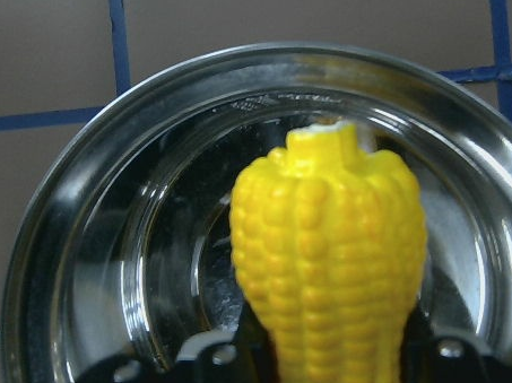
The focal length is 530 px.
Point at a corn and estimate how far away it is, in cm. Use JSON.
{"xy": [328, 218], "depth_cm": 10.8}
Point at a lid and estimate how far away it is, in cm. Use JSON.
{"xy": [122, 268], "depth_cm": 26.3}
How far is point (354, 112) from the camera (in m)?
0.232
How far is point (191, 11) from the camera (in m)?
0.341
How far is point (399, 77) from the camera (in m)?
0.201
